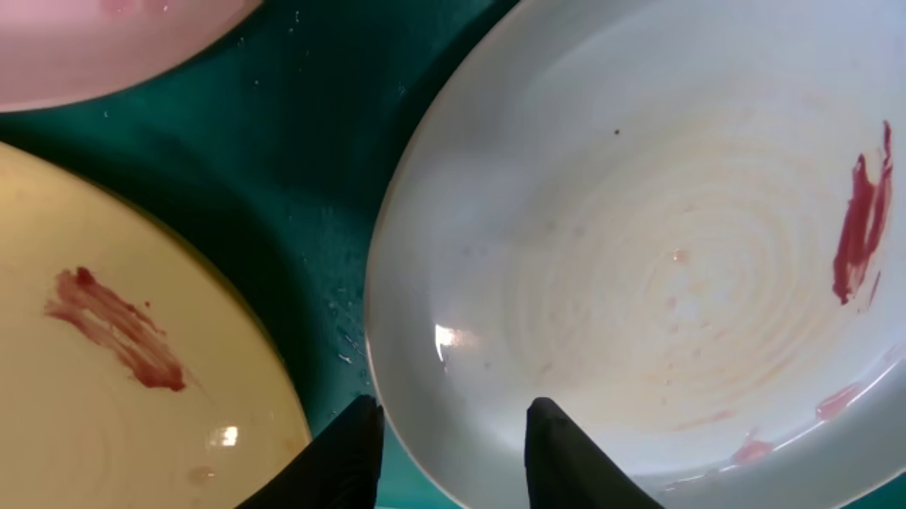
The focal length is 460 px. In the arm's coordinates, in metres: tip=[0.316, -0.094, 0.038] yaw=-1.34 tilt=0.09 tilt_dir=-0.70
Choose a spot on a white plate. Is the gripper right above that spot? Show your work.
White plate: at (620, 269)
Spot straight below the gripper: (442, 325)
Gap right in the picture: about 0.050 m
Gap up in the picture: about 0.016 m
Picture right, in the arm's axes = (cos(yaw), sin(yaw)) = (cos(-1.34), sin(-1.34)) = (0.229, -0.973)
Picture up, in the arm's axes = (-sin(yaw), cos(yaw)) = (0.973, 0.229)
Move = gap right * picture right + gap up * picture up = 0.050 * (0.229, -0.973) + 0.016 * (0.973, 0.229) = (0.027, -0.045) m
New position = tip + move = (0.316, -0.094) + (0.027, -0.045) = (0.343, -0.139) m
Length of the move = sqrt(0.027^2 + (-0.045)^2) = 0.052 m
Lined up (within 0.02 m)? 0.052 >= 0.02, so no
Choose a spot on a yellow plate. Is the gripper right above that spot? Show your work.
Yellow plate: at (152, 419)
Spot straight below the gripper: (442, 325)
Gap right in the picture: about -0.083 m
Gap up in the picture: about -0.027 m
Picture right, in the arm's axes = (cos(yaw), sin(yaw)) = (cos(-1.34), sin(-1.34)) = (0.229, -0.973)
Picture up, in the arm's axes = (-sin(yaw), cos(yaw)) = (0.973, 0.229)
Move = gap right * picture right + gap up * picture up = -0.083 * (0.229, -0.973) + (-0.027) * (0.973, 0.229) = (-0.045, 0.075) m
New position = tip + move = (0.316, -0.094) + (-0.045, 0.075) = (0.271, -0.019) m
Length of the move = sqrt((-0.045)^2 + 0.075^2) = 0.087 m
Lined up (within 0.02 m)? 0.087 >= 0.02, so no
